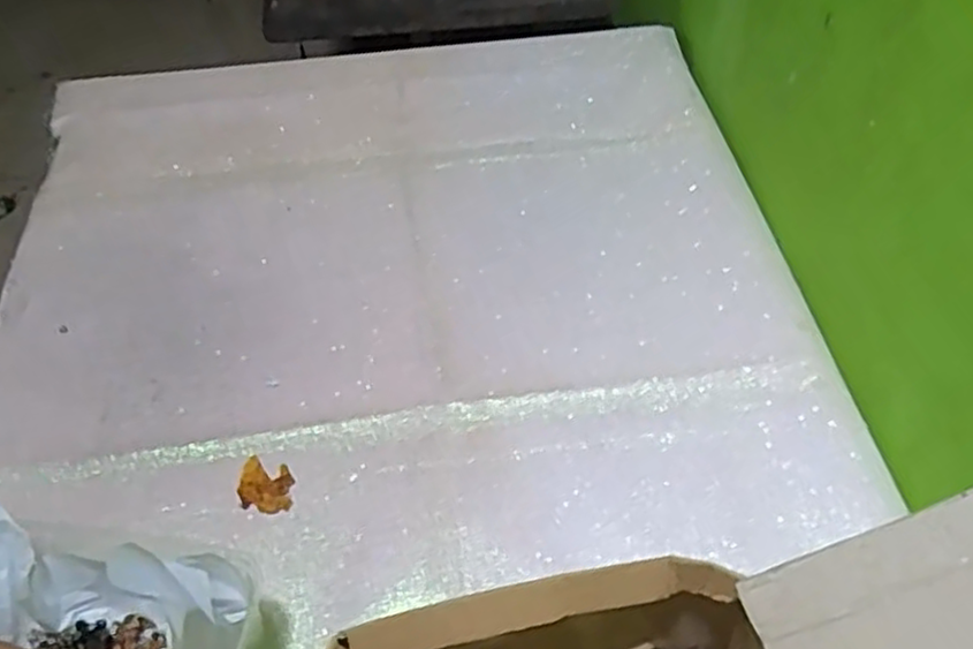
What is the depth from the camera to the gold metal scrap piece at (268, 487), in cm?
52.7
